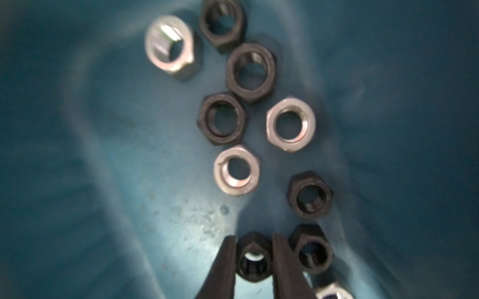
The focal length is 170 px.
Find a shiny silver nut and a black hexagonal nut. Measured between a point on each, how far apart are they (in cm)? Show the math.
Shiny silver nut: at (168, 30), depth ≈ 8.6 cm
Black hexagonal nut: at (311, 210), depth ≈ 9.0 cm
Gap across the image ≈ 11.5 cm
Depth gap = 9.0 − 8.6 = 0.4 cm
Distance = √(gap across the image² + depth gap²) = √(11.5² + 0.4²) = 11.5 cm
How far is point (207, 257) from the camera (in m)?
0.108
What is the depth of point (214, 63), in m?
0.094
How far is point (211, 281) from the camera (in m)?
0.060
